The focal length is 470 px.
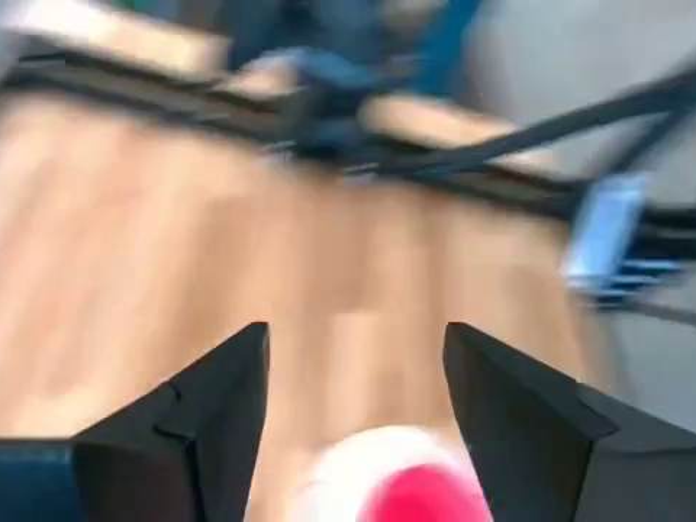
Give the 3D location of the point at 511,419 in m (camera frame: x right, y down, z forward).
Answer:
(0.027, 0.026, 0.079)

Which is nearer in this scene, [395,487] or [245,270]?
[395,487]

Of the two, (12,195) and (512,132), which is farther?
(512,132)

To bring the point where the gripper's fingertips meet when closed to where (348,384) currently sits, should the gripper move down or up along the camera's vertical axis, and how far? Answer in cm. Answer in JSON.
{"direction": "down", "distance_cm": 10.6}

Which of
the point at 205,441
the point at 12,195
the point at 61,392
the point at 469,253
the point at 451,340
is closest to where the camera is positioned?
the point at 205,441

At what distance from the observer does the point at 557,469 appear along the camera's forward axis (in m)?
0.067

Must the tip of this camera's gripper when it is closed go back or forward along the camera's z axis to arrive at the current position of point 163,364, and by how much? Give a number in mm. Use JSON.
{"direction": "forward", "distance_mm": 312}

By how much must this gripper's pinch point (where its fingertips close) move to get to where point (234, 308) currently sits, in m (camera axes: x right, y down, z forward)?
(-0.122, 0.028, 0.369)

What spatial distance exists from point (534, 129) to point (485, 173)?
0.165 metres

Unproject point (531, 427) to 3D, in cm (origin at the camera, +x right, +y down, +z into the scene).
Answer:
(2.8, 2.6, 7.3)

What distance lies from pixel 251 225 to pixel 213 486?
496 mm

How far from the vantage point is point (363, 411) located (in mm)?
465

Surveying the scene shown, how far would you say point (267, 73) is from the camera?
683mm

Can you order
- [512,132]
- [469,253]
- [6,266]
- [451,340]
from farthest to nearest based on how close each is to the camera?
[469,253], [512,132], [6,266], [451,340]

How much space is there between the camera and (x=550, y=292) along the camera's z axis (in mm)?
660

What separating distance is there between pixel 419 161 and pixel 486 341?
55.9 cm

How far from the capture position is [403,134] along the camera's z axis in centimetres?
70.2

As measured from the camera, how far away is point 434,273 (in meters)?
0.605

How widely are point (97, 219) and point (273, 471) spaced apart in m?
0.312

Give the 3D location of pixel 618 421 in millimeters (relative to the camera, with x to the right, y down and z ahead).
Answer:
(37, 22, 65)

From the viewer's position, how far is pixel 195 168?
56.7 centimetres

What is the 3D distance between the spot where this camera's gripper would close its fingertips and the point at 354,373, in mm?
388

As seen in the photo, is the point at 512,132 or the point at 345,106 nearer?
the point at 345,106

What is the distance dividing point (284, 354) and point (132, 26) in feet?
1.778

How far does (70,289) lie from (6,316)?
2.20 inches

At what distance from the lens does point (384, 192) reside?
2.165 feet

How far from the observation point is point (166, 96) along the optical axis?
1.944ft
